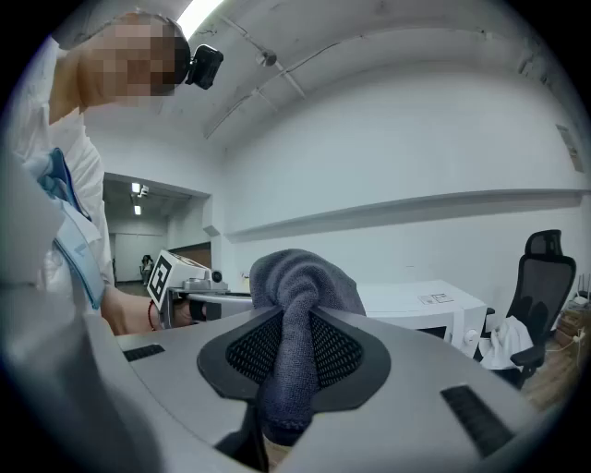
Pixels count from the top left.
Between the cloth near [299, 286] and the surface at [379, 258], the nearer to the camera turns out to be the cloth near [299, 286].
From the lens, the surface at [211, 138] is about 193.0 cm away.
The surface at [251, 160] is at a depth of 180.5 cm.
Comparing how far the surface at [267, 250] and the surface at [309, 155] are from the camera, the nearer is the surface at [309, 155].
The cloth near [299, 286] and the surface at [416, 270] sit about 122.4 cm from each other.
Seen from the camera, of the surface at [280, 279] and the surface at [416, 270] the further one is the surface at [416, 270].
